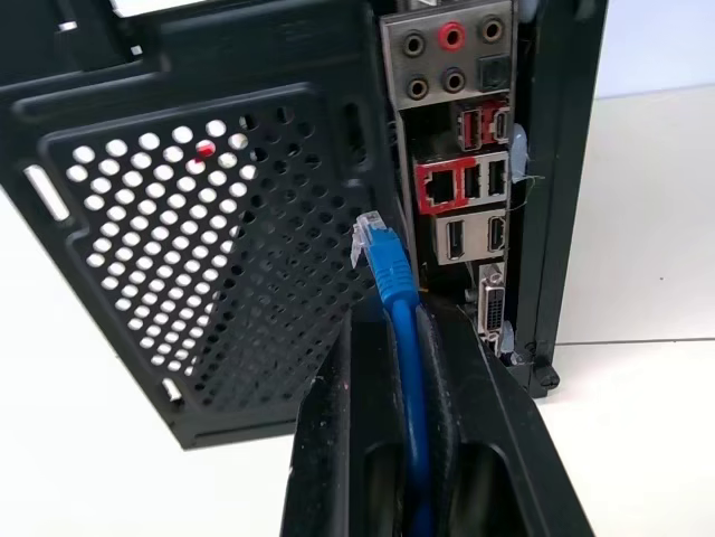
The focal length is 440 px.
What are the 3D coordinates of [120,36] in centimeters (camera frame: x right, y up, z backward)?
(-6.3, 6.3, -11.8)

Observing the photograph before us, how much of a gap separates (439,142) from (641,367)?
0.172m

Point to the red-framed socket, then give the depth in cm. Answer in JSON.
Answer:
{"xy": [441, 185], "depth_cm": 15.5}

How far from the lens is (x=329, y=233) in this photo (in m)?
0.159

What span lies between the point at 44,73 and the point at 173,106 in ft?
0.115

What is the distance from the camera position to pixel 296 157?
14.1cm

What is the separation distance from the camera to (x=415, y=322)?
7.9cm

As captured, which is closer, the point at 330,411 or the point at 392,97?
the point at 330,411

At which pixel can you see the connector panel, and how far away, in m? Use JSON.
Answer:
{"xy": [464, 168], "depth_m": 0.152}

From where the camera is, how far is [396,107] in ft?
0.446

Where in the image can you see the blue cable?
(404,370)

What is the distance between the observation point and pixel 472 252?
0.173m

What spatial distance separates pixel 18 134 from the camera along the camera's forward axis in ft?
0.432

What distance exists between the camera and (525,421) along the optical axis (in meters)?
0.061

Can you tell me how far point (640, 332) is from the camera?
0.796 ft

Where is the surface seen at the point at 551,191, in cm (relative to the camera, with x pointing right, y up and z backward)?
(7.1, 2.7, -15.8)

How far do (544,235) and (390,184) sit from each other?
6.5cm

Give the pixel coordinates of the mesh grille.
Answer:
[213,247]

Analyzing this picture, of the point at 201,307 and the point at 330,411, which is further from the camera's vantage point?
the point at 201,307

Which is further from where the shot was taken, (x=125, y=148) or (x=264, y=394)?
(x=264, y=394)

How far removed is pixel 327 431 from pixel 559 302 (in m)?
0.159
